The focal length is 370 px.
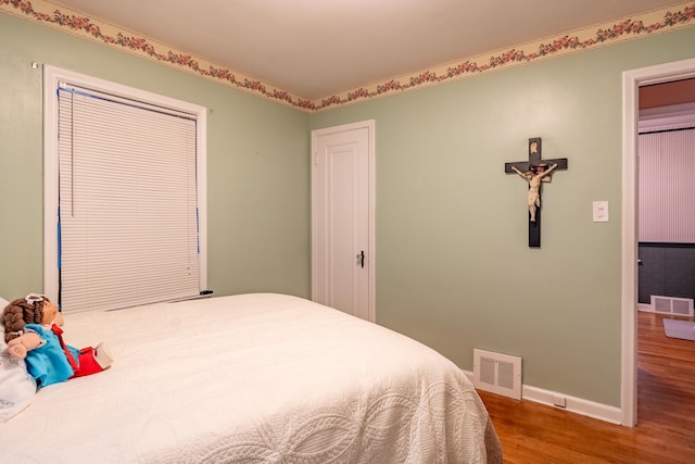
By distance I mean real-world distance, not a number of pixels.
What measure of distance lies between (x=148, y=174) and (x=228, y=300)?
1016mm

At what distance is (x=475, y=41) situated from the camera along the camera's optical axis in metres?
2.47

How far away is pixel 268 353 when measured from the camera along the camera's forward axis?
53.9 inches

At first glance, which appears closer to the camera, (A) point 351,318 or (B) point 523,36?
(A) point 351,318

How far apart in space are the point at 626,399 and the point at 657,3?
2.26m

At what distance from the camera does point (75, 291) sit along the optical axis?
2164mm

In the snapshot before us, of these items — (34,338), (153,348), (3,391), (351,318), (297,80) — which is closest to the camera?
(3,391)

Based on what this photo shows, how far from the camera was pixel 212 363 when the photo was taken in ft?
4.21

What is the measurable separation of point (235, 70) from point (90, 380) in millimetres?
2504

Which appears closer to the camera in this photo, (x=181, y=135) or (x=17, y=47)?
(x=17, y=47)

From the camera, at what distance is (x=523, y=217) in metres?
2.53

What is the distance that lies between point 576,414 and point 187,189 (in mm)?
3007

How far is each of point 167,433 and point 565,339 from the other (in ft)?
7.91

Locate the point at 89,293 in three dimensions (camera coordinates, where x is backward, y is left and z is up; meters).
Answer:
(-2.22, 1.55, -0.37)

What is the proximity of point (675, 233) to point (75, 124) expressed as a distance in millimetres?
6580

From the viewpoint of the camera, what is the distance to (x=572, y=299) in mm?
2383

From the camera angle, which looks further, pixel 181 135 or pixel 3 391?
pixel 181 135

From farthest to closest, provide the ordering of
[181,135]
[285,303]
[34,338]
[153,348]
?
1. [181,135]
2. [285,303]
3. [153,348]
4. [34,338]

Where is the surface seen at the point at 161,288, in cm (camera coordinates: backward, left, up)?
(-256, 129, -39)

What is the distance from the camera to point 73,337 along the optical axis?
5.13 feet

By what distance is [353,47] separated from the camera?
100 inches

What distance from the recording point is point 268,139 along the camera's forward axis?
325 centimetres

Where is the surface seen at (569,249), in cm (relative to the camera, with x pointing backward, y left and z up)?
(-238, -143, -11)
